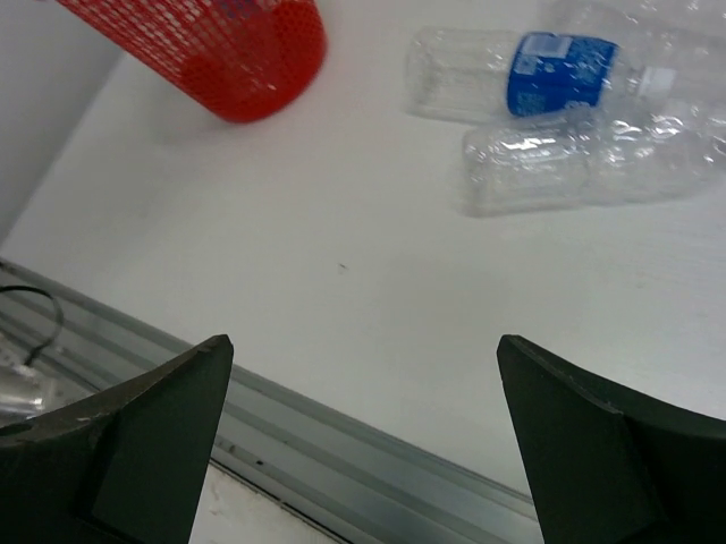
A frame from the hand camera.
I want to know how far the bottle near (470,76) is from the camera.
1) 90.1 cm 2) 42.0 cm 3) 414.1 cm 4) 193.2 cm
2
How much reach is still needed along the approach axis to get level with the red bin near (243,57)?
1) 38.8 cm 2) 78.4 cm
1
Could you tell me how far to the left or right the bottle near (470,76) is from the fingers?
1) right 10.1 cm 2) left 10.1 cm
1
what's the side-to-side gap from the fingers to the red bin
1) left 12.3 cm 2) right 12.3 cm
1
